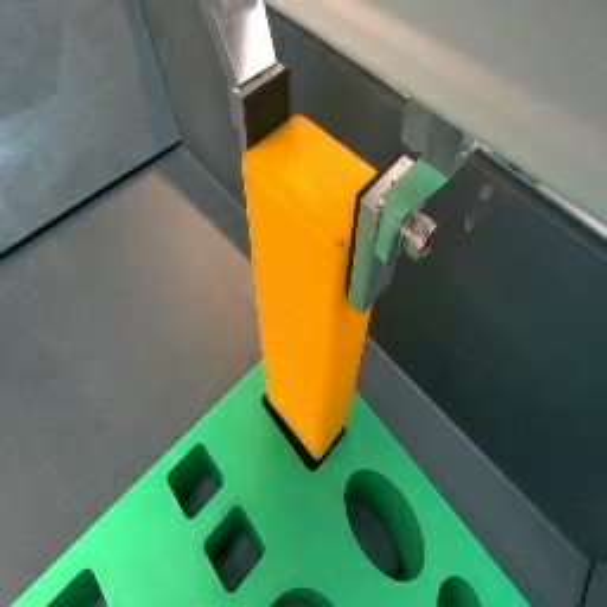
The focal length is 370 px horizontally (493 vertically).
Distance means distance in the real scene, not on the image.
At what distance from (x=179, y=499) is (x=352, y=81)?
0.869 feet

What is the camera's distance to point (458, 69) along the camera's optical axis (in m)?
0.066

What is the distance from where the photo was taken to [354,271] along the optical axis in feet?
0.419

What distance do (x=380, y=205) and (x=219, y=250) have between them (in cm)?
29.0

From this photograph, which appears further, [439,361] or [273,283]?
[439,361]

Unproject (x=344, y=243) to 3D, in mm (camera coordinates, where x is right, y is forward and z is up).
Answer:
(16, 122, 15)

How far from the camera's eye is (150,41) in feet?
1.397

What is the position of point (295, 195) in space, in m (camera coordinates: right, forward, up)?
(-0.001, 0.129, 0.028)

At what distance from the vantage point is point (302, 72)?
0.319 metres

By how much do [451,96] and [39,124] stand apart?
1.401 feet

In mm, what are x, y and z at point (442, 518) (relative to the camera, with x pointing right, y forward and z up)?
(91, 230, -101)

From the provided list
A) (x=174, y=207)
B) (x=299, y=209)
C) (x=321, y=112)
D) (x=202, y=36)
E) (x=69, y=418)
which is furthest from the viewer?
(x=174, y=207)

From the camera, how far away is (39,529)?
25.3 cm

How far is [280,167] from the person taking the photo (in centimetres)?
13.6

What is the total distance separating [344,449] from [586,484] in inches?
6.90

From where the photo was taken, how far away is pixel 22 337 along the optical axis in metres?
0.317

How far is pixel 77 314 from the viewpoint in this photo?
332mm

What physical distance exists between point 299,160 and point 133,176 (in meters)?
0.343

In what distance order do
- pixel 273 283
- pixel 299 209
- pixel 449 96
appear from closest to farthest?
pixel 449 96 < pixel 299 209 < pixel 273 283

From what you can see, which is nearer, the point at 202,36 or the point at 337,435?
the point at 337,435

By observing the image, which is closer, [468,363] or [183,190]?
[468,363]

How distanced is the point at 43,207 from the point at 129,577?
0.297 meters

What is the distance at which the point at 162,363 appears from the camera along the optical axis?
12.46 inches
